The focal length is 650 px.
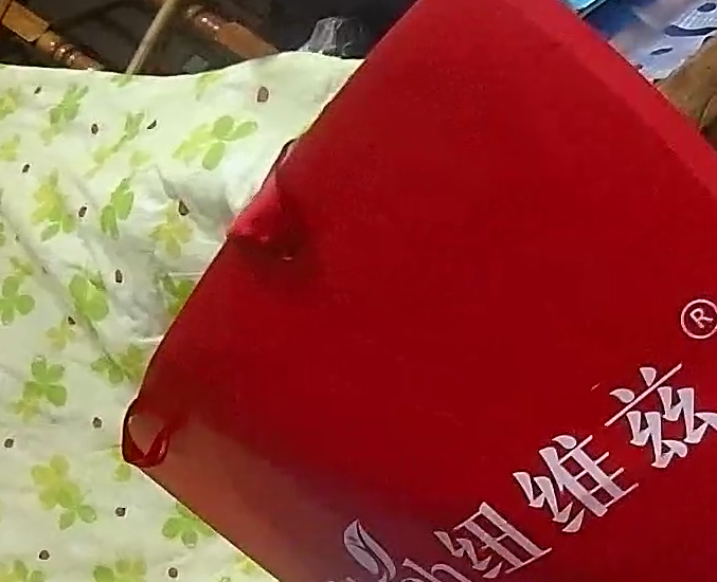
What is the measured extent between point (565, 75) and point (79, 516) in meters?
1.09

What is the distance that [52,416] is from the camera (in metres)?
1.06

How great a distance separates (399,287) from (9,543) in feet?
3.65

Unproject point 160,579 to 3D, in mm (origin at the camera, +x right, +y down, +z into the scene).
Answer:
(-343, 468, 985)

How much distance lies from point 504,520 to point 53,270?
904mm

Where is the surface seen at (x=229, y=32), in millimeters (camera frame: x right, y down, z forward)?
(-276, -589, 1345)

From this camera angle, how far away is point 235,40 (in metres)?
1.34

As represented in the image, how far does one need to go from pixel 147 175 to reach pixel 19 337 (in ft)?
1.75

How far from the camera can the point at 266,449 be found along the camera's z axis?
251 millimetres

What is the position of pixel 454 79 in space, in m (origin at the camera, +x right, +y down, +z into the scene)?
(0.027, -0.064, 0.186)

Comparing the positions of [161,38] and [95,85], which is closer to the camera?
[95,85]

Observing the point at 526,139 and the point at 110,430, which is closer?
the point at 526,139

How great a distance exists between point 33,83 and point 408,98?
3.889 feet

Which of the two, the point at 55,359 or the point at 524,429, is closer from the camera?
the point at 524,429

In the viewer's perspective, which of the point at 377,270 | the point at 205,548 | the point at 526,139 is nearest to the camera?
the point at 526,139

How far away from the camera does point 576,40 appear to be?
194 mm

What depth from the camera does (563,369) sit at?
206mm

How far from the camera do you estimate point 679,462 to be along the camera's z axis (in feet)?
0.67

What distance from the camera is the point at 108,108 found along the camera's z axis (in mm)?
958

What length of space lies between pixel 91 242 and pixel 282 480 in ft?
2.41

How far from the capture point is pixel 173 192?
723 mm

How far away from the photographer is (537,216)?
7.59 inches

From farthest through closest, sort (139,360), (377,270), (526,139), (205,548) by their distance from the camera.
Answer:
(205,548) → (139,360) → (377,270) → (526,139)
